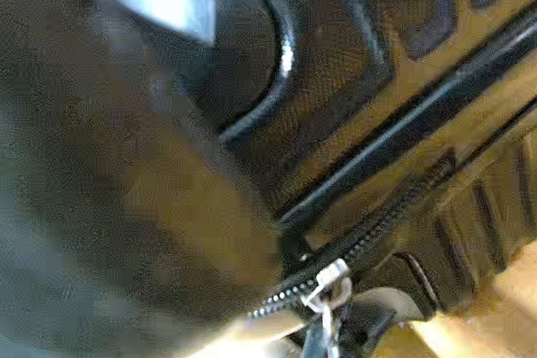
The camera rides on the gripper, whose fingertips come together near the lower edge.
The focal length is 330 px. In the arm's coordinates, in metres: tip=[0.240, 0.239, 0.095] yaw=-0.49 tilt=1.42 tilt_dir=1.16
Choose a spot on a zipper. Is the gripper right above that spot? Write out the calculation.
Zipper: at (383, 227)
Going straight down, the gripper lands at: (316, 341)
Offset right in the picture ≈ 0.028 m
Offset up in the picture ≈ 0.017 m
Picture right, in the arm's axes = (cos(yaw), sin(yaw)) = (cos(-0.49), sin(-0.49)) = (0.882, -0.471)
Picture up, in the arm's axes = (-sin(yaw), cos(yaw)) = (0.471, 0.882)
Move = offset right × picture right + offset up × picture up = 0.028 × (0.882, -0.471) + 0.017 × (0.471, 0.882) = (0.033, 0.002) m
New position = tip + move = (0.240, 0.239) + (0.033, 0.002) = (0.273, 0.241) m
Length of the move = √(0.033² + 0.002²) = 0.033 m
Lined up (within 0.02 m)? 0.033 ≥ 0.02, so no
